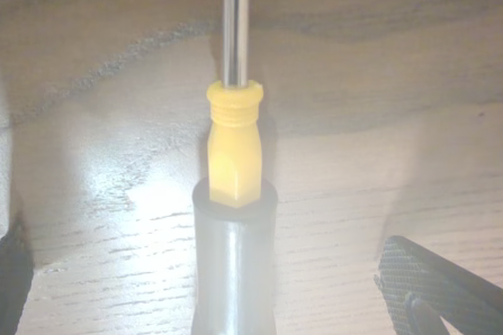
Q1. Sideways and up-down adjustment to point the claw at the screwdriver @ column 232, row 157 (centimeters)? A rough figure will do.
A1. Right: 1 centimetre, up: 4 centimetres.

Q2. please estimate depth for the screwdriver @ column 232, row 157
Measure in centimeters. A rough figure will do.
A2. About 7 centimetres.

